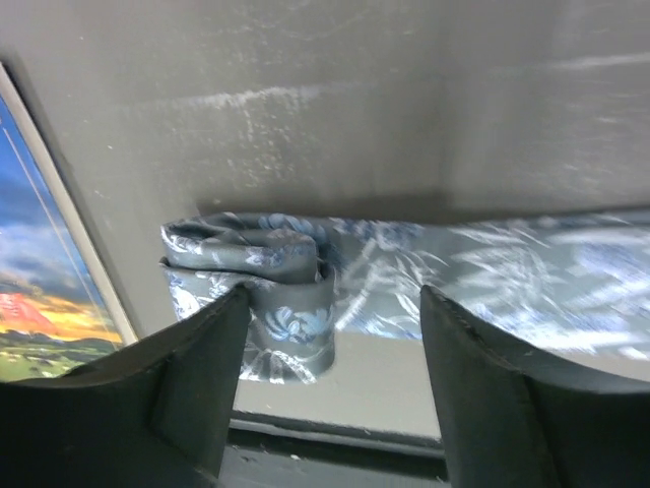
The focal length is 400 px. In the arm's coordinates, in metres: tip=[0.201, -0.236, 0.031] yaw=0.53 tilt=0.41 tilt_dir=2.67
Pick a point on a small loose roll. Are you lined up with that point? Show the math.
Small loose roll: pixel (254, 255)
Spot straight below the gripper: (332, 295)
Error right in the image ≈ -0.025 m
Error up in the image ≈ 0.020 m
Image right, in the arm's axes = (cos(yaw), sin(yaw)) = (cos(0.53), sin(0.53)) = (0.863, 0.506)
Image up, in the arm's axes = (-sin(yaw), cos(yaw)) = (-0.506, 0.863)
Move = error right · image right + error up · image up = -0.025 · (0.863, 0.506) + 0.020 · (-0.506, 0.863) = (-0.032, 0.005) m
New position = tip + move = (0.201, -0.236) + (-0.032, 0.005) = (0.169, -0.231) m
Length of the move = √((-0.032)² + 0.005²) = 0.032 m
Lined up (within 0.02 m)? 0.032 ≥ 0.02, so no
